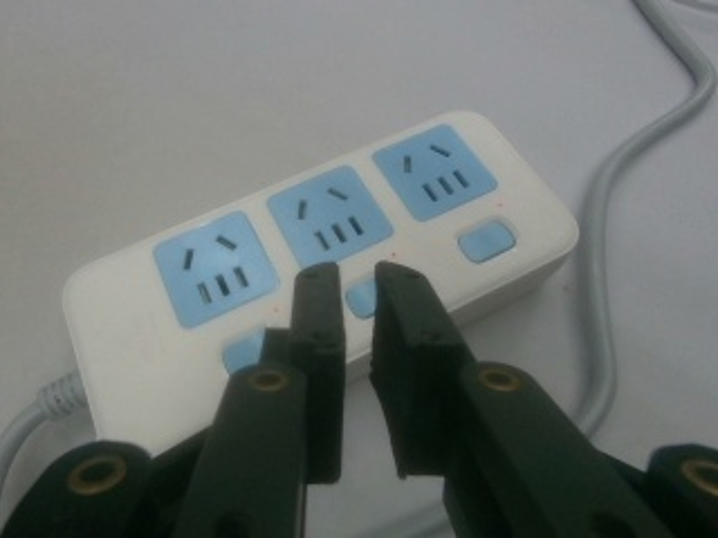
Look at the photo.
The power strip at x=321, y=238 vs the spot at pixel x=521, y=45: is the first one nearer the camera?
yes
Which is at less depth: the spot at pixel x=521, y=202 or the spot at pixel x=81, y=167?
The spot at pixel x=521, y=202, it seems.
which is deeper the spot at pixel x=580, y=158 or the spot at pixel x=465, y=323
Farther: the spot at pixel x=580, y=158
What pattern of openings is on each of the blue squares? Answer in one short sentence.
Each has two slanted slots above a row of three slots.
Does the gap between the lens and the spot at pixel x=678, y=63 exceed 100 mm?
yes
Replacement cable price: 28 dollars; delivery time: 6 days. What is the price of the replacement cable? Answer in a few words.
28 dollars
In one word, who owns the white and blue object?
Unknown
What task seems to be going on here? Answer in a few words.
Pressing a power strip's switch, perhaps
